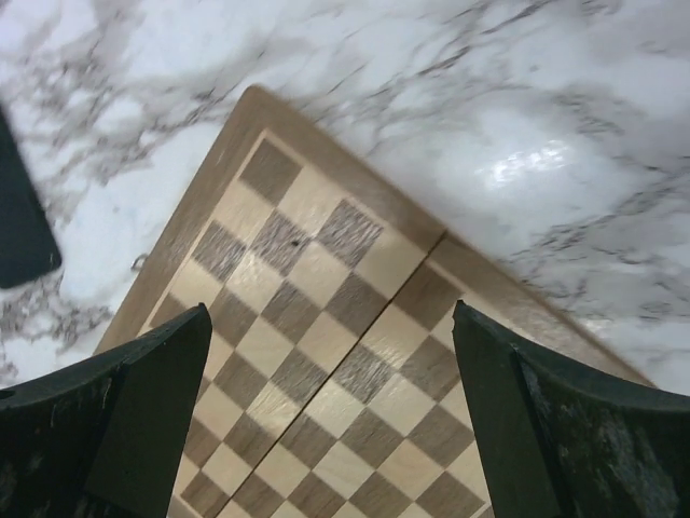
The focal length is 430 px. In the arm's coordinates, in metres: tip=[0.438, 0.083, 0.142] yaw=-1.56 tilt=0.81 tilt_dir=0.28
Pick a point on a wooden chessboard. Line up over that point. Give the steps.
Wooden chessboard: pixel (331, 407)
Where the gripper would land: (382, 278)
Error right in the image ~ -0.032 m
Error up in the image ~ -0.083 m
Image right, in the arm's axes = (cos(yaw), sin(yaw)) = (cos(-1.56), sin(-1.56)) = (0.011, -1.000)
Image up, in the arm's axes = (-sin(yaw), cos(yaw)) = (1.000, 0.011)
Move = error right * image right + error up * image up = -0.032 * (0.011, -1.000) + (-0.083) * (1.000, 0.011) = (-0.083, 0.031) m
New position = tip + move = (0.438, 0.083) + (-0.083, 0.031) = (0.355, 0.114) m
Distance to move = sqrt((-0.083)**2 + 0.031**2) = 0.089 m
Already lined up (within 0.02 m)? 0.089 >= 0.02, so no
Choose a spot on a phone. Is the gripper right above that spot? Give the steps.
Phone: pixel (29, 254)
Where the gripper would land: (382, 278)
Error right in the image ~ -0.284 m
Error up in the image ~ 0.009 m
Image right, in the arm's axes = (cos(yaw), sin(yaw)) = (cos(-1.56), sin(-1.56)) = (0.011, -1.000)
Image up, in the arm's axes = (-sin(yaw), cos(yaw)) = (1.000, 0.011)
Move = error right * image right + error up * image up = -0.284 * (0.011, -1.000) + 0.009 * (1.000, 0.011) = (0.006, 0.284) m
New position = tip + move = (0.438, 0.083) + (0.006, 0.284) = (0.444, 0.367) m
Distance to move = sqrt(0.006**2 + 0.284**2) = 0.284 m
Lined up (within 0.02 m)? 0.284 >= 0.02, so no
